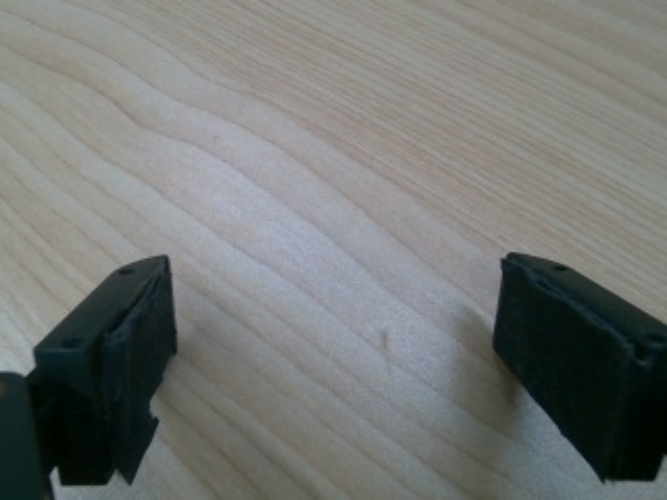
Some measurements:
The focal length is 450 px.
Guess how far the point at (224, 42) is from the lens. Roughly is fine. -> 15cm.
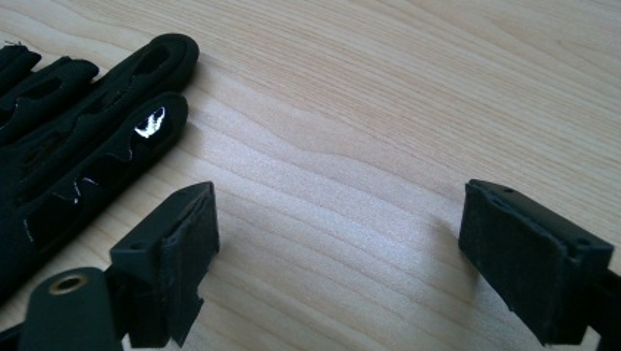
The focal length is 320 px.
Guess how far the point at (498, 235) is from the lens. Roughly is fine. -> 7cm.
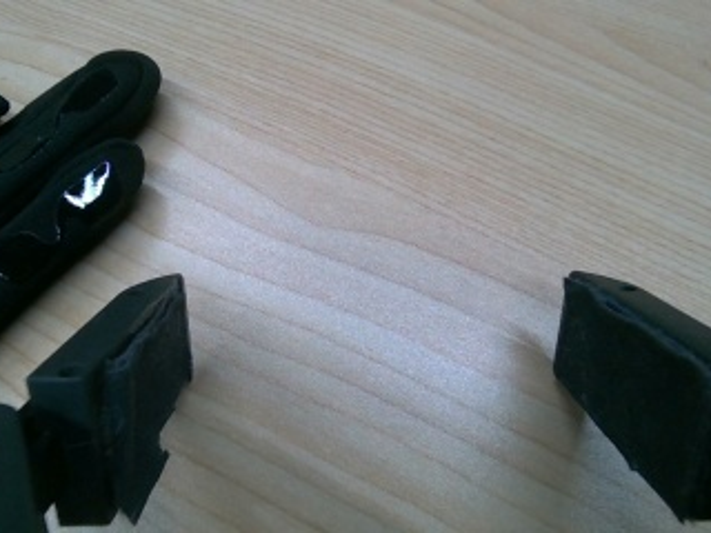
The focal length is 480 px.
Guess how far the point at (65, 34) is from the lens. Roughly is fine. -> 15cm.
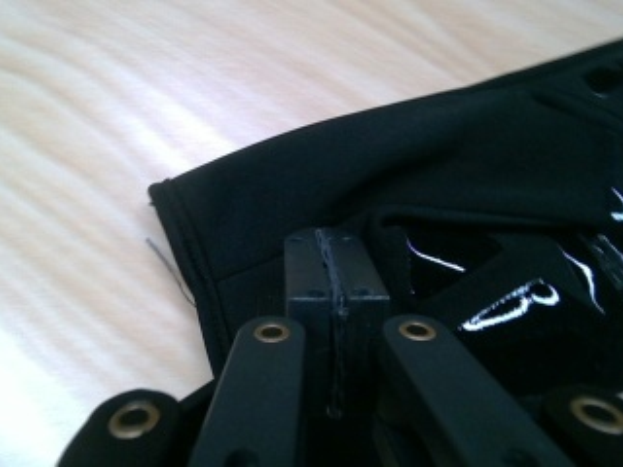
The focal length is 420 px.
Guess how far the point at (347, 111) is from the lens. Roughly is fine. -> 15cm.
